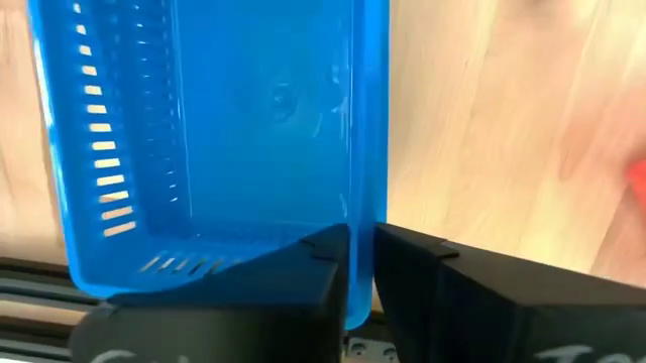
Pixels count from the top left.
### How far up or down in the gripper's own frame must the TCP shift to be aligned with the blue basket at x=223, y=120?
Move the gripper 1 in up.

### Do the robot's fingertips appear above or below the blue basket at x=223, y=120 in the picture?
In the picture, the robot's fingertips are below the blue basket at x=223, y=120.

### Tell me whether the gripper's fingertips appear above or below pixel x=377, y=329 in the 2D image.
In the 2D image, the gripper's fingertips are above pixel x=377, y=329.

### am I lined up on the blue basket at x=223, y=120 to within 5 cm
no

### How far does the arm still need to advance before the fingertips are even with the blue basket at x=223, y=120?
4 in in the pointing direction.

